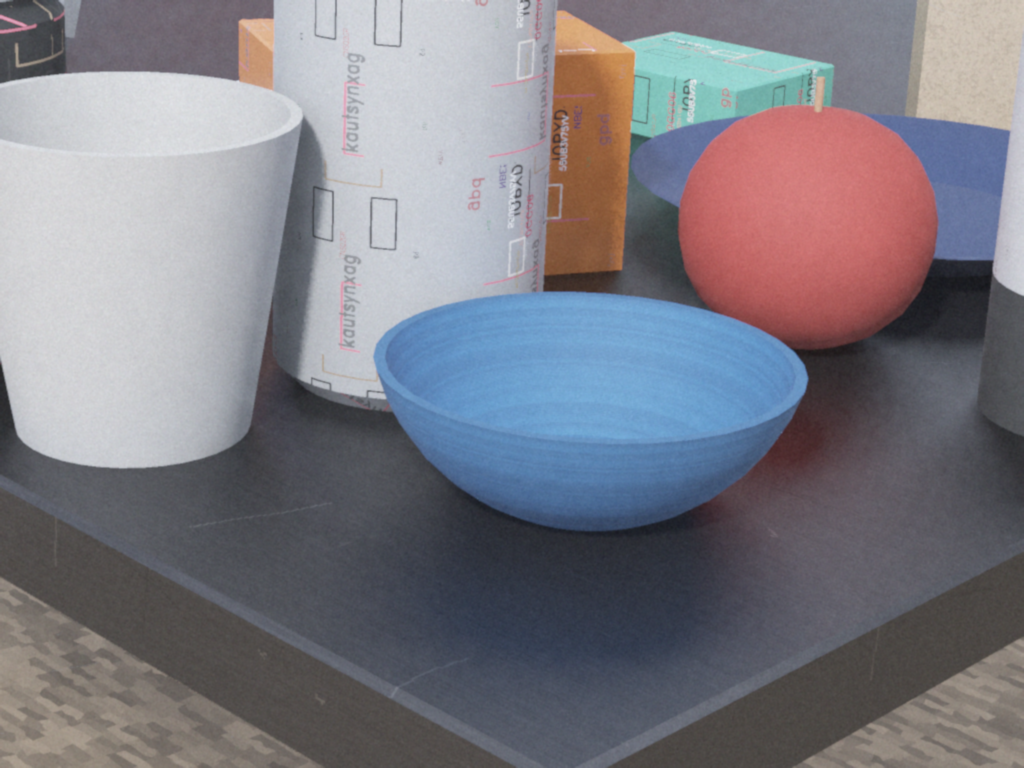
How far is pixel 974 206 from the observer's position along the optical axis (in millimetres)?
825

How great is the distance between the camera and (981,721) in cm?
187.0

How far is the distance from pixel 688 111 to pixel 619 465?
0.41 meters

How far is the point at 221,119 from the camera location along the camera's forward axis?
1.987 ft

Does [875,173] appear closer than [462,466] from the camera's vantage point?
No

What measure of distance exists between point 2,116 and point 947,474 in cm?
27.1

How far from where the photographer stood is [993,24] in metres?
0.89

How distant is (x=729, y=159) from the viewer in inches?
25.71

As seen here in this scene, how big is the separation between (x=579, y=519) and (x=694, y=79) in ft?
1.32

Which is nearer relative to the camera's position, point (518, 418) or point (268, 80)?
point (518, 418)

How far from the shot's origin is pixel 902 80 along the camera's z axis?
40.96 inches

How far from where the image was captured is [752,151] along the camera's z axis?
2.129 ft

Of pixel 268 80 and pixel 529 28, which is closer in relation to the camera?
pixel 529 28

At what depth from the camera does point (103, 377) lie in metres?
0.56

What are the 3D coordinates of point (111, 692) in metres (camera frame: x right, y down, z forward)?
(-0.338, 0.260, 1.852)

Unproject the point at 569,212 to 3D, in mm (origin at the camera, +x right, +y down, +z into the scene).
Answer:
(19, -57, 730)

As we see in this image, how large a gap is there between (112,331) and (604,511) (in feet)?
0.43
